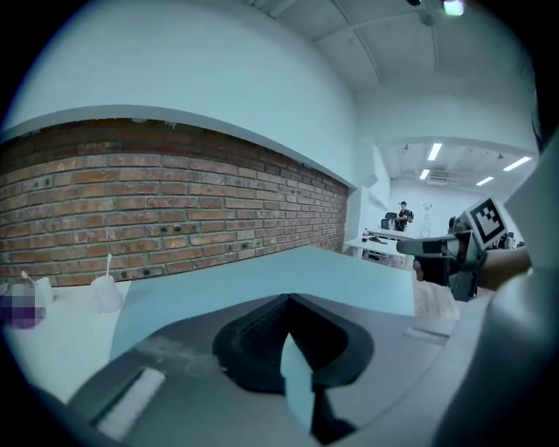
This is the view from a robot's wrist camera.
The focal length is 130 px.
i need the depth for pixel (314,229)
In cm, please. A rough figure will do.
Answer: 116 cm
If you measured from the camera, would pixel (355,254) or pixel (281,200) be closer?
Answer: Pixel (281,200)
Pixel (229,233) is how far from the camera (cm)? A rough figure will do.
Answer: 65 cm
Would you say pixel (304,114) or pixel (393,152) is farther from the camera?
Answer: Pixel (393,152)
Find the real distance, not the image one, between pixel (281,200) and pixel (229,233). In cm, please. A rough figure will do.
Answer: 40 cm
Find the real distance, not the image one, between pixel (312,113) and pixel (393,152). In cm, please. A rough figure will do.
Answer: 347 cm
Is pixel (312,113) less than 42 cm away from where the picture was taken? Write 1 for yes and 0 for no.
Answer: 0
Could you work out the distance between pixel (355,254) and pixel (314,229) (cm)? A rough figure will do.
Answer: 90 cm
